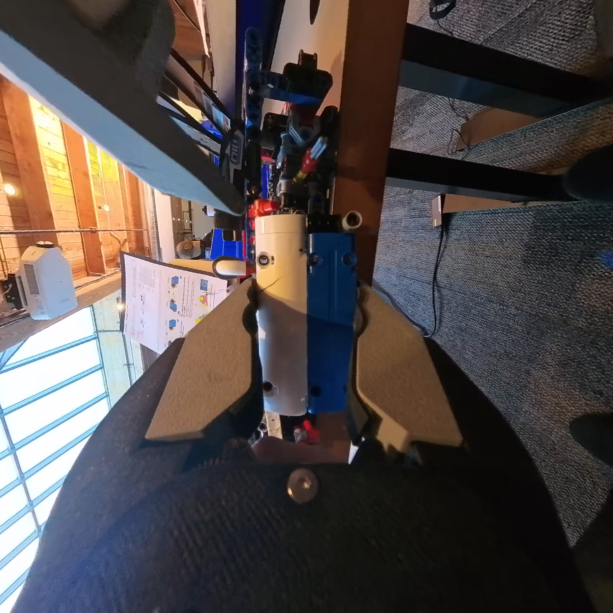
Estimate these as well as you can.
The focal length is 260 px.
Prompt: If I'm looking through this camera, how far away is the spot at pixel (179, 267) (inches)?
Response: 29in.

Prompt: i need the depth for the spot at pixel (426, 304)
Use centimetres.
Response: Depth: 103cm.

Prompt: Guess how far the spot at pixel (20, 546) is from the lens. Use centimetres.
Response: Close to 471cm.

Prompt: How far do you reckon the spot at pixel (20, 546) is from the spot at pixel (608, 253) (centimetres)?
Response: Somewhere around 848cm.

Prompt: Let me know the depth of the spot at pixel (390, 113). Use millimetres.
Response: Estimated at 140mm.

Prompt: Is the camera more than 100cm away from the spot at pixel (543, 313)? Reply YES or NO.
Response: NO

